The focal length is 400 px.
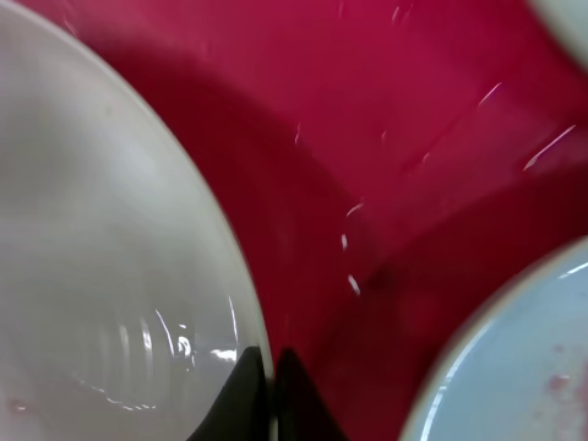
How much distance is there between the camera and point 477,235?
11.6 centimetres

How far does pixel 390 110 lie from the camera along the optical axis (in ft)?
0.367

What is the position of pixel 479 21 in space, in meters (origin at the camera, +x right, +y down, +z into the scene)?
(0.049, -0.052, 0.106)

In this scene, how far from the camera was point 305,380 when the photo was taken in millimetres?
75

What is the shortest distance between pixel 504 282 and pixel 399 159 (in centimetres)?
4.7

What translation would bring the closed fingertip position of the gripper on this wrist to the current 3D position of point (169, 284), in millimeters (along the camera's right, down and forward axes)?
(-30, -16, 17)

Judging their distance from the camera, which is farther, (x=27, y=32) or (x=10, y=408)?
(x=10, y=408)

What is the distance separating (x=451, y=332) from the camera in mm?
121

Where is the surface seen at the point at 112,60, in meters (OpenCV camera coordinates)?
(-0.054, -0.047, 0.113)

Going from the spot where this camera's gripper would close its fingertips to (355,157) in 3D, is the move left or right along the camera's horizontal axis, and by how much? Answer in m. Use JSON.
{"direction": "right", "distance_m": 0.024}

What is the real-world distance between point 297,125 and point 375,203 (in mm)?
32

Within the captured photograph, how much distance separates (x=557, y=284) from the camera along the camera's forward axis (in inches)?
4.27

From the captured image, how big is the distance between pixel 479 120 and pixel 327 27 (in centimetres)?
4.9

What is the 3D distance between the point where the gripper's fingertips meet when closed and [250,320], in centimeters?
2.3

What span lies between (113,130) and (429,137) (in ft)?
0.285

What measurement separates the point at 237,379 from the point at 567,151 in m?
0.104

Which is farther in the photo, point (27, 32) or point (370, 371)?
point (370, 371)

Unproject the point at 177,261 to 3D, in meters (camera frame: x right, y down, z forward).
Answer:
(-0.033, 0.012, 0.111)

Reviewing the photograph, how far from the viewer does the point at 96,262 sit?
0.368ft

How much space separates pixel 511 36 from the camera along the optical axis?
0.350 feet

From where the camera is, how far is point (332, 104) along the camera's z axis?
112 millimetres

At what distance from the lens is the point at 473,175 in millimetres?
114

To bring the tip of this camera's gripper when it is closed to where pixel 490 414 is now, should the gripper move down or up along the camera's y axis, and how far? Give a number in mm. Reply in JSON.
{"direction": "down", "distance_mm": 21}

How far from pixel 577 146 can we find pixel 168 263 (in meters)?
0.116
